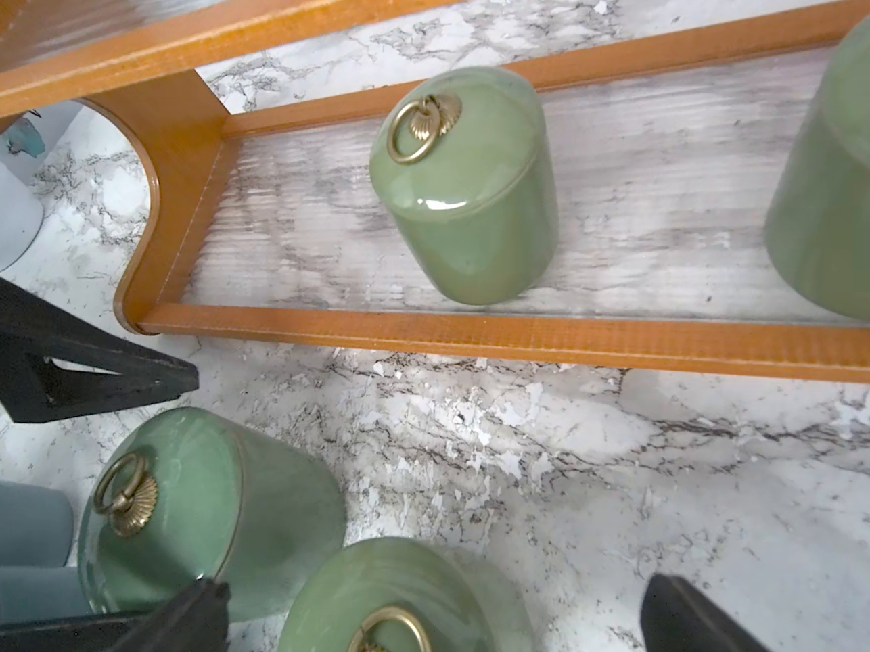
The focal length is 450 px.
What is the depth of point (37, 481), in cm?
33.2
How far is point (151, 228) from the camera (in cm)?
31.9
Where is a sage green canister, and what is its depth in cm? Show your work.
Location: (463, 180)
Edge pixels: (382, 201), (553, 174)
Apparent size = sqrt((553 - 382)**2 + (201 - 174)**2) = 173 px
Physical size ~ 6.9 cm
Depth = focal length * physical size / apparent size = 450 * 6.9 / 173 = 17.9 cm
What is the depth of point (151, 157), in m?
0.31
